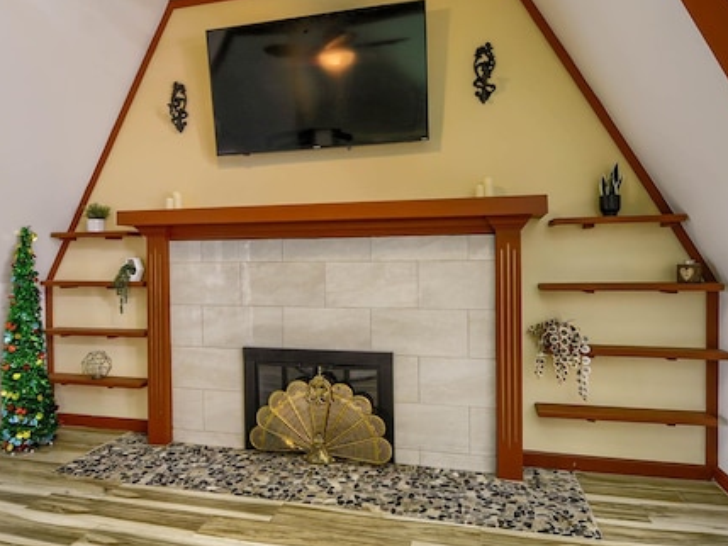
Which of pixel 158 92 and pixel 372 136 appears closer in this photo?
pixel 372 136

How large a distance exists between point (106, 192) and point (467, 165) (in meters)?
2.79

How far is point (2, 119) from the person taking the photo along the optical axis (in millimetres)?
2760

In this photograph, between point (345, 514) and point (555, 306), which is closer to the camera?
point (345, 514)

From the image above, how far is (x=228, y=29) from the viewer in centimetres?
294

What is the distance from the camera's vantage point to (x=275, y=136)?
119 inches

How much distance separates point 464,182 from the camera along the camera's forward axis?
9.64ft

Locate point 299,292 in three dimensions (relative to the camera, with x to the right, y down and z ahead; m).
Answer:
(-0.43, 0.13, 3.08)

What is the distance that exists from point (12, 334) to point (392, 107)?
3096 mm

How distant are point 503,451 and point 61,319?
11.5 feet

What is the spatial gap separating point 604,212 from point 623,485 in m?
1.58

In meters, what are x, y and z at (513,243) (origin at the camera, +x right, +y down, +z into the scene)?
(0.88, -0.18, 2.66)

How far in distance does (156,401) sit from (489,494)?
2.29 m

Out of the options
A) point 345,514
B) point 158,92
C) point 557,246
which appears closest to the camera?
point 345,514

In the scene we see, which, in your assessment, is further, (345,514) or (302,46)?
(302,46)

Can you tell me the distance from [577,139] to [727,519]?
2163mm

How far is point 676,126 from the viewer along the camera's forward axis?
2.12 m

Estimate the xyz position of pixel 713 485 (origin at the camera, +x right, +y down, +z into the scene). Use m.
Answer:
(2.00, 1.21, 2.64)

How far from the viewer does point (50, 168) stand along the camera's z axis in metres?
3.24

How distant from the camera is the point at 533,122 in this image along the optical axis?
9.26ft

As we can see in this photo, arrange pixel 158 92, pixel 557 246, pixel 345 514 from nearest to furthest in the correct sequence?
pixel 345 514, pixel 557 246, pixel 158 92

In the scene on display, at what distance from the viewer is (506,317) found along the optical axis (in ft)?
8.82

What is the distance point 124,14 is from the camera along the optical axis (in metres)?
3.07
